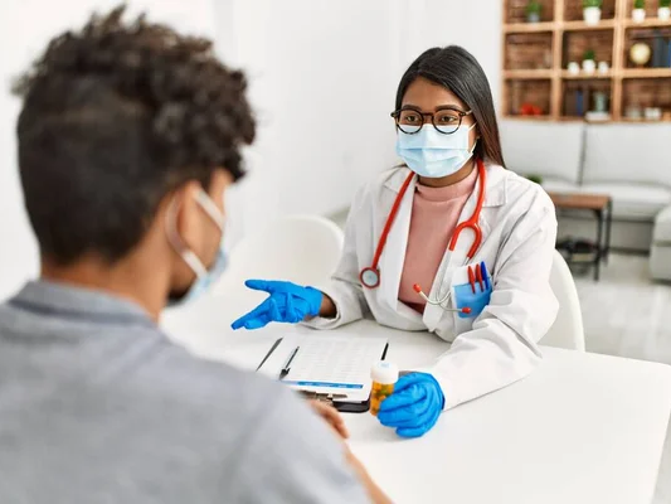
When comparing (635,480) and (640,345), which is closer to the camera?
(635,480)

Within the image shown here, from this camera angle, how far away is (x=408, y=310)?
1.56m

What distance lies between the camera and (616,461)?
1.05 m

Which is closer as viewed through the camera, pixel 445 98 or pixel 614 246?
pixel 445 98

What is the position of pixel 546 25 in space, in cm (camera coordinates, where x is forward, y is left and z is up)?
(531, -158, 169)

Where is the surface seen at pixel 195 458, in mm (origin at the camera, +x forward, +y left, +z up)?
(565, 111, -163)

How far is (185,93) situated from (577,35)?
5.35 m

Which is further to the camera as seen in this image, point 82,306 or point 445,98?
point 445,98

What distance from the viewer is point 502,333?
52.4 inches

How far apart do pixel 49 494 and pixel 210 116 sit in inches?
14.2

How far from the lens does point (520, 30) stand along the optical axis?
5.44 meters

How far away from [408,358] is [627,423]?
43 centimetres

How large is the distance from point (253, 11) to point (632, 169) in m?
2.73

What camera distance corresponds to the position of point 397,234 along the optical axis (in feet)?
5.26

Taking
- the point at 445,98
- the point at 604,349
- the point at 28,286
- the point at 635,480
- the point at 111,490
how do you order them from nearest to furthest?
the point at 111,490 → the point at 28,286 → the point at 635,480 → the point at 445,98 → the point at 604,349

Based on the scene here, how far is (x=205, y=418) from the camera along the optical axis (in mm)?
577

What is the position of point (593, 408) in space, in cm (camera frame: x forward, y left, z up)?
(119, -43, -26)

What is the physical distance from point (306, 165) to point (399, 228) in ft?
9.92

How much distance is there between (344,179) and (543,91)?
182cm

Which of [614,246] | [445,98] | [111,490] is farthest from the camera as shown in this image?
[614,246]

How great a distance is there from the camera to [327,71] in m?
4.71

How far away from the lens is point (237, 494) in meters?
0.56

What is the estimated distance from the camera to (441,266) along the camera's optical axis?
153cm
